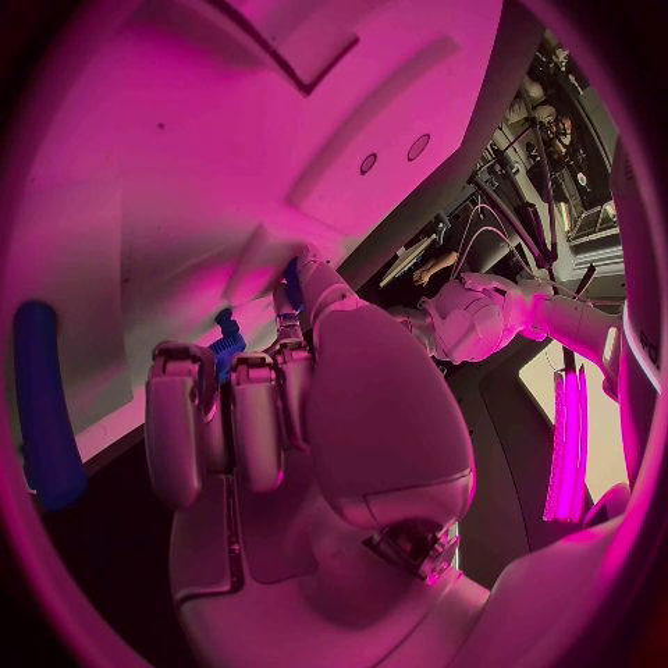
When you look at this photo, can you tell me which of the two, pixel (447,221) or pixel (198,311), is positioned farther away from the camera that took it? Answer in a sentence.
That would be pixel (447,221).
Which has more distance from the camera: pixel (255,315) or pixel (219,226)? Answer in a sentence.
Pixel (255,315) is further away.
I wonder if pixel (479,405) is further away from the camera than pixel (419,169).
Yes.
Please tell me the depth of pixel (404,167) as seen from the camera. In cm, please. A rough figure will do. Tell me briefly.
12 cm, roughly.
